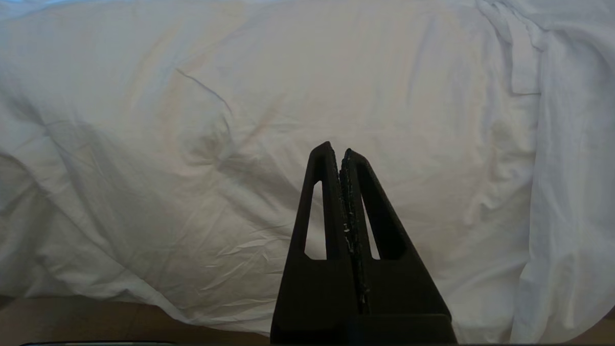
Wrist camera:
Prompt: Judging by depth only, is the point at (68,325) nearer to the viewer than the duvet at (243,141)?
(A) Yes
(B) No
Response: B

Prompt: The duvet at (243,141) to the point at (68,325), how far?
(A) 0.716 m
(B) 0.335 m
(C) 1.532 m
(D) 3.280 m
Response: A

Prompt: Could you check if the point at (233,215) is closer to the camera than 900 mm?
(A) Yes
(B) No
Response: A

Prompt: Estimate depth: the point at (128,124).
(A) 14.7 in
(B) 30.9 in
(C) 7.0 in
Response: A

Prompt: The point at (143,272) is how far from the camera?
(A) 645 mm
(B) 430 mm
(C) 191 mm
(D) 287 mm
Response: B

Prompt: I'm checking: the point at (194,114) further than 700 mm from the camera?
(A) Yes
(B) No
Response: B

